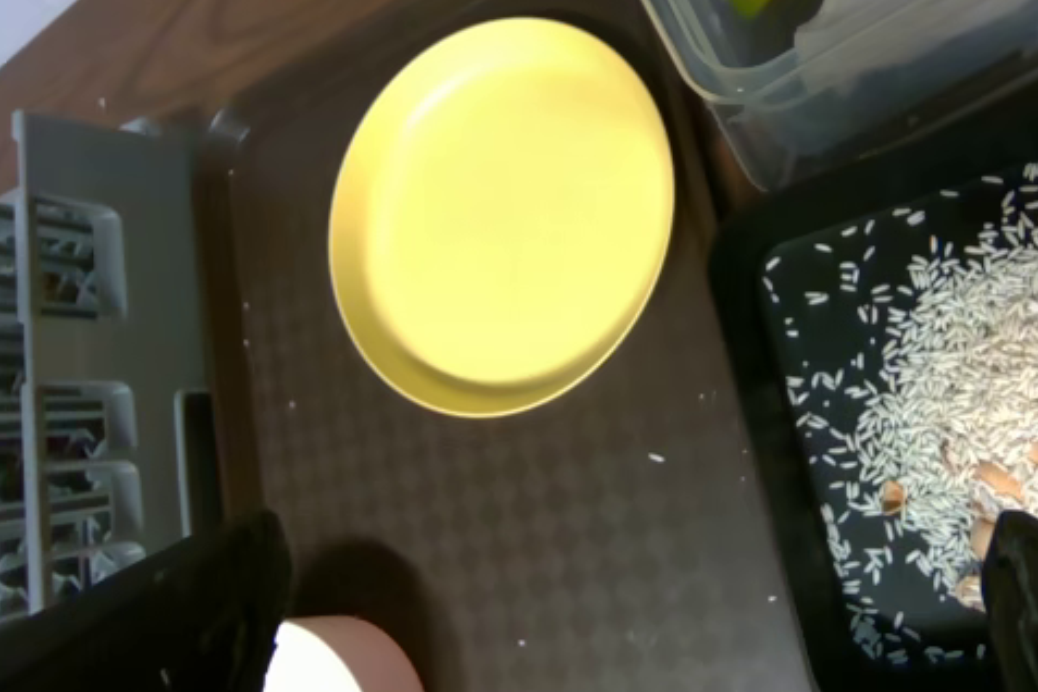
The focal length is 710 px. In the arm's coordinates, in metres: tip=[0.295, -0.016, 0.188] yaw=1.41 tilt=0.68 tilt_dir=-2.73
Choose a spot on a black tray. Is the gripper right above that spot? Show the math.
Black tray: pixel (1004, 140)
Where the gripper would land: (828, 463)
Offset right in the image ≈ 0.066 m
Offset up in the image ≈ 0.119 m
Image right, in the arm's axes = (cos(yaw), sin(yaw)) = (cos(1.41), sin(1.41)) = (0.160, 0.987)
Image up, in the arm's axes = (-sin(yaw), cos(yaw)) = (-0.987, 0.160)
Move = offset right × image right + offset up × image up = 0.066 × (0.160, 0.987) + 0.119 × (-0.987, 0.160) = (-0.107, 0.084) m
New position = tip + move = (0.295, -0.016) + (-0.107, 0.084) = (0.188, 0.068) m
Distance to move = √((-0.107)² + 0.084²) = 0.136 m
Lined up (within 0.02 m)? 0.136 ≥ 0.02, so no
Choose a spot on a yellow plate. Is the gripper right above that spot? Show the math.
Yellow plate: pixel (499, 218)
Where the gripper would land: (828, 463)
Offset right in the image ≈ -0.149 m
Offset up in the image ≈ 0.108 m
Image right, in the arm's axes = (cos(yaw), sin(yaw)) = (cos(1.41), sin(1.41)) = (0.160, 0.987)
Image up, in the arm's axes = (-sin(yaw), cos(yaw)) = (-0.987, 0.160)
Move = offset right × image right + offset up × image up = -0.149 × (0.160, 0.987) + 0.108 × (-0.987, 0.160) = (-0.130, -0.130) m
New position = tip + move = (0.295, -0.016) + (-0.130, -0.130) = (0.165, -0.146) m
Distance to move = √((-0.130)² + (-0.130)²) = 0.184 m
Lined up (within 0.02 m)? 0.184 ≥ 0.02, so no
